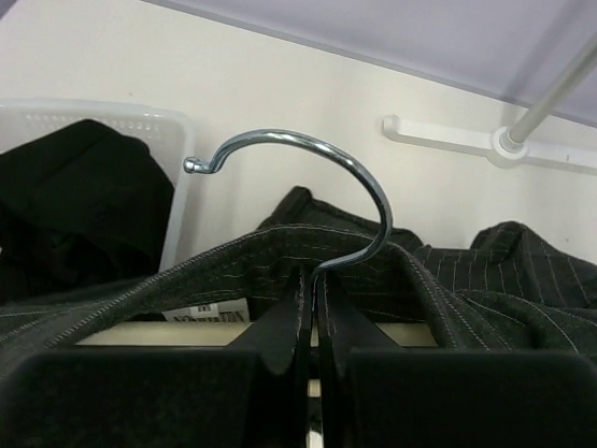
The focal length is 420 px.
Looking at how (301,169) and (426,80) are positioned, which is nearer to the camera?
(301,169)

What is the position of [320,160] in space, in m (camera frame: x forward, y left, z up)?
(0.612, -0.032, 0.092)

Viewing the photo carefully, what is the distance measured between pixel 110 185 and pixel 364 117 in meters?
0.382

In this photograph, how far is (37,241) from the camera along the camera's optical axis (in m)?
0.447

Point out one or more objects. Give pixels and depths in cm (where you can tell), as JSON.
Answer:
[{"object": "black shirt", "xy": [68, 196], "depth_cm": 40.2}, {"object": "basket", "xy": [79, 117]}]

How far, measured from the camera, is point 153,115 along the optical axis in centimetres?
51.4

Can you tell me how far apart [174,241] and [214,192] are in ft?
0.497

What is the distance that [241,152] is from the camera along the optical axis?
2.021ft

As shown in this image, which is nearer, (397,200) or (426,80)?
(397,200)

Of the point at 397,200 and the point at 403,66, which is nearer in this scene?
the point at 397,200

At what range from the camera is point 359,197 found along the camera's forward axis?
0.589 metres

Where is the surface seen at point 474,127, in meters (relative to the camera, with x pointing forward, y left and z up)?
(0.640, -0.275, 0.151)

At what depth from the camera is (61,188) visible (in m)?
0.406

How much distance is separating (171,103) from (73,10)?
27.1cm

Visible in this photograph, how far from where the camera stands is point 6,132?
1.747 ft

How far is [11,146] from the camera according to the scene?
1.792 ft

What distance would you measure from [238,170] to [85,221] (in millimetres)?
255

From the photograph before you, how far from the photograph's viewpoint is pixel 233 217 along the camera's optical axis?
57.5cm
